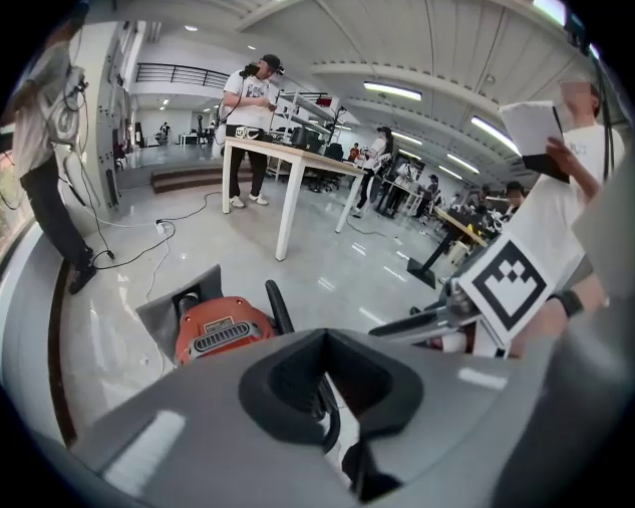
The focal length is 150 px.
In terms of depth, which comes first from the camera: pixel (236,182) or pixel (242,241)?
=> Pixel (242,241).
Pixel (332,210) — depth?
=> Around 230.4 cm.
Pixel (324,282) — depth?
=> Around 104.4 cm.
distance from camera to pixel (190,251)?
=> Around 88.9 cm.
